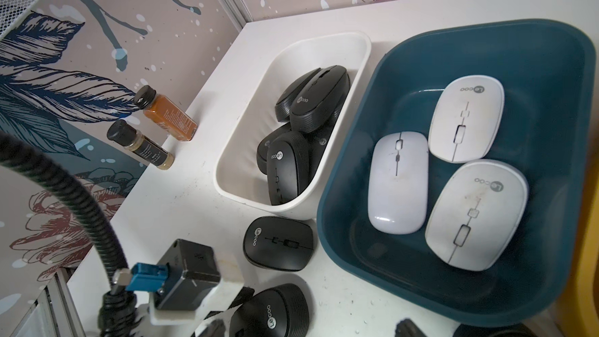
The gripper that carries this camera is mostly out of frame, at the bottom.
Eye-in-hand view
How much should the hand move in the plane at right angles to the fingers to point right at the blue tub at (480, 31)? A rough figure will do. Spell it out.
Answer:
right: one hundred fifty-seven millimetres, up: one hundred twenty-five millimetres
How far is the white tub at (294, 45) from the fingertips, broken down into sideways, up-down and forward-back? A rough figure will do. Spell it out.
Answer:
left: twenty-eight millimetres, up: one hundred thirty millimetres, forward: three hundred forty-five millimetres
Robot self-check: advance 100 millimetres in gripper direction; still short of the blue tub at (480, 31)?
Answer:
yes
